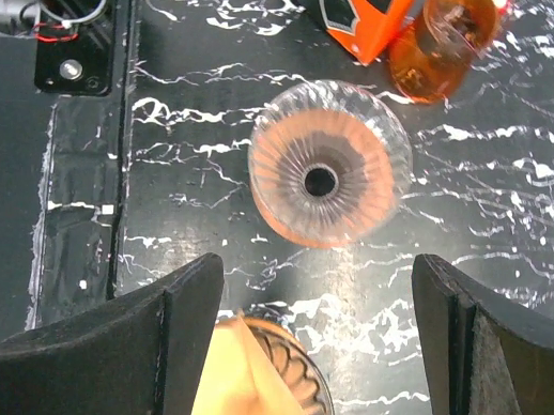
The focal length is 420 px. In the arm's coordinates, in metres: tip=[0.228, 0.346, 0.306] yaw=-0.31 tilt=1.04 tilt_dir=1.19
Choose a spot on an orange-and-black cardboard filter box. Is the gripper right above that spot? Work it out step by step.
Orange-and-black cardboard filter box: pixel (358, 0)
Going straight down, the gripper lands at: (292, 272)
Offset right in the image ≈ 0.053 m
Offset up in the image ≈ 0.242 m
Image right, in the arm's axes = (cos(yaw), sin(yaw)) = (cos(-0.31), sin(-0.31)) = (0.952, -0.305)
Image up, in the arm's axes = (-sin(yaw), cos(yaw)) = (0.305, 0.952)
Move = offset right × image right + offset up × image up = 0.053 × (0.952, -0.305) + 0.242 × (0.305, 0.952) = (0.124, 0.214) m
Target = tip + move = (0.228, 0.346) + (0.124, 0.214) = (0.352, 0.560) m
Distance to move = √(0.124² + 0.214²) = 0.247 m
Lined up (within 0.02 m)? 0.247 ≥ 0.02, so no
